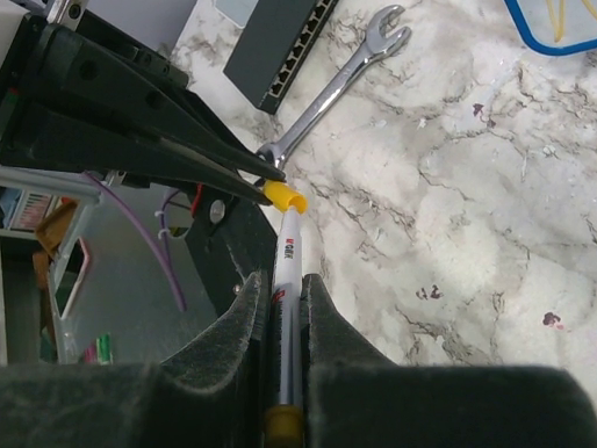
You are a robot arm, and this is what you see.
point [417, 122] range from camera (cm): 35.8
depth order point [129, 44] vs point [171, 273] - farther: point [171, 273]
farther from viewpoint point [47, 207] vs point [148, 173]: point [47, 207]
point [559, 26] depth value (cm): 25.2
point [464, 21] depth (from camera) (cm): 34.0
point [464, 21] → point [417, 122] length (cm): 8.2
